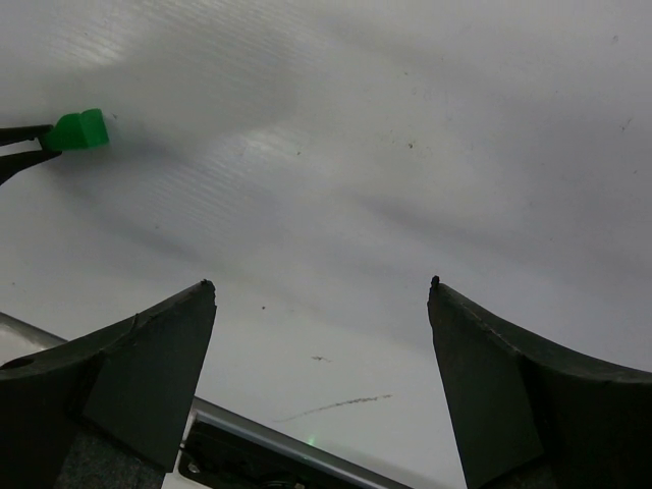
Measure how much further back the metal rail at pixel (x=285, y=437) is relative to pixel (x=251, y=326). Measure in millimetres. No need to be exact. Just the number.

49

Measure how much further back pixel (x=266, y=148) is relative to pixel (x=174, y=313). Measure in millimetres. No need to be exact. Just the number.

100

Measure how much further back pixel (x=430, y=269) is relative to pixel (x=464, y=106). Measure in millimetres. No need to be exact. Just the number.

42

Measure how much further back pixel (x=248, y=241) is relative to pixel (x=330, y=110). Measure in millimetres. No need to be exact. Just the number.

43

How far is pixel (x=330, y=110) located from pixel (x=430, y=269)? Measure in millimetres. No need to be exact. Just the number.

104

